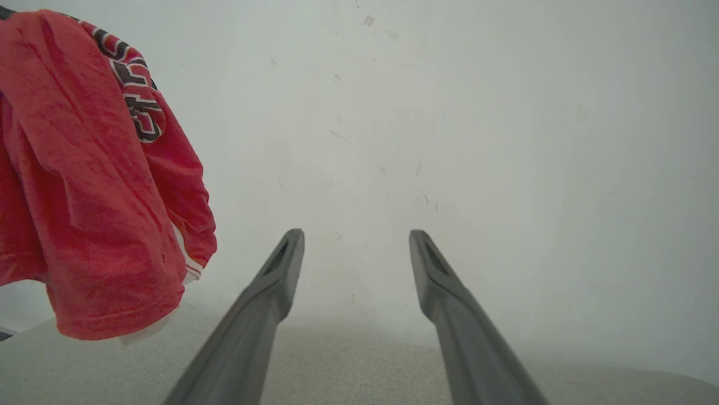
depth of the white wall at [505, 112]	42.3 centimetres.
more distant of the point at [581, 215] / the point at [238, 157]	The point at [238, 157].
camera range to the point at [327, 104]	48.6 centimetres.
line length the point at [371, 91] to the white wall at [505, 112]	21.3 centimetres.
viewer distance to the point at [371, 91]	46.4 centimetres.
